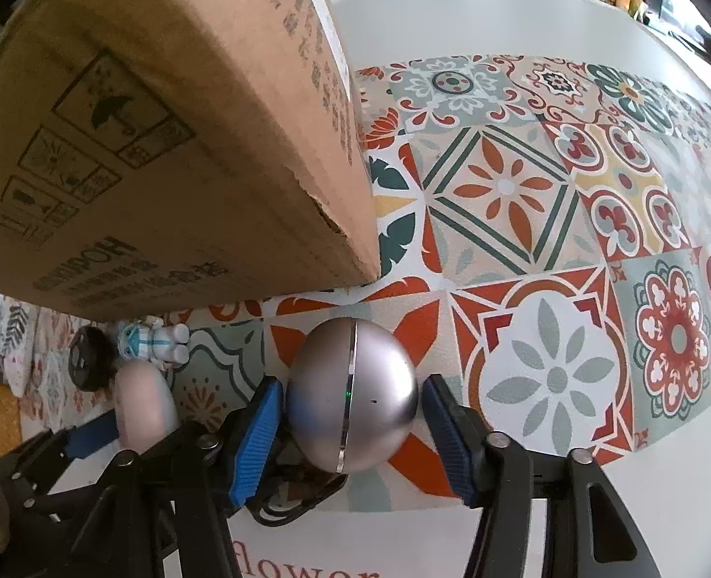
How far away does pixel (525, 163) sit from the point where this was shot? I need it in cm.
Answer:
14.2 centimetres
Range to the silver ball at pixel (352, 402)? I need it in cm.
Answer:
10.1 centimetres
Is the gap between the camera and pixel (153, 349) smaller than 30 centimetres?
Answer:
yep
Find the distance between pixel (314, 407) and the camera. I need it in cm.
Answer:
10.3 centimetres
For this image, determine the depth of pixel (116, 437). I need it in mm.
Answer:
131 millimetres
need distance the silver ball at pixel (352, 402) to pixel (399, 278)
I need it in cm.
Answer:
6.3 centimetres
